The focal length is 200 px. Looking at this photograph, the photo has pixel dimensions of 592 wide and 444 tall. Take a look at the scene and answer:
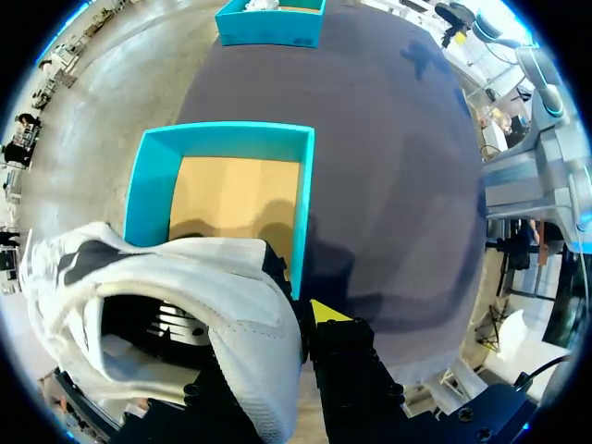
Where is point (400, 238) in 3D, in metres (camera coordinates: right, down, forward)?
(0.245, 0.027, 0.403)

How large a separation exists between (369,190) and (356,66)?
39.5cm

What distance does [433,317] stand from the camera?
40.6cm

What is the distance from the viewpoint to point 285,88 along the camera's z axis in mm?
397

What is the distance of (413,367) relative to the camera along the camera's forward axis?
1.321 ft

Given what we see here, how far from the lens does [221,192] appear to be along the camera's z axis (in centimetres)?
38.0

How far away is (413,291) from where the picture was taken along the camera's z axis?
40.3 cm

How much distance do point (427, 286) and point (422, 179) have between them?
10.81 inches

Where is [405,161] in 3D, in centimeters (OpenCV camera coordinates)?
(27.4, -16.1, 40.9)

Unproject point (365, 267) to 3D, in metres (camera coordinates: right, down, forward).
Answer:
(0.154, 0.089, 0.397)

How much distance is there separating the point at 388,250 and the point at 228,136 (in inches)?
15.43

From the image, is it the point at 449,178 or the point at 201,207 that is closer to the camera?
the point at 201,207

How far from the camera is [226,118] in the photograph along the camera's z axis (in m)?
0.388

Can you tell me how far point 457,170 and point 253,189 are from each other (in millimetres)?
582

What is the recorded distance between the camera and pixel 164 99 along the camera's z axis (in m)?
0.396

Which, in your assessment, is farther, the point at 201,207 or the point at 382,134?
the point at 382,134

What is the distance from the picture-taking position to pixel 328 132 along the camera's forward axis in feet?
1.310

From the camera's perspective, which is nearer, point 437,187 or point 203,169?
point 203,169

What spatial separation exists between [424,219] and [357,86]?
15.38 inches

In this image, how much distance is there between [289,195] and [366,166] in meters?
0.185

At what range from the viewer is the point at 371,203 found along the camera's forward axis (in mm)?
401
